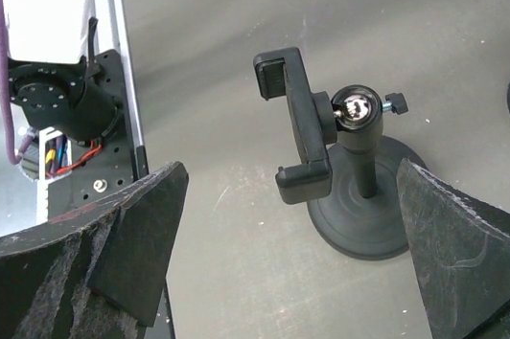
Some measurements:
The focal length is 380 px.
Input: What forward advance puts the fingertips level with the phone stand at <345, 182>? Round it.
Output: 9 cm forward.
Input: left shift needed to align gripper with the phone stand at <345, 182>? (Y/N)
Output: N
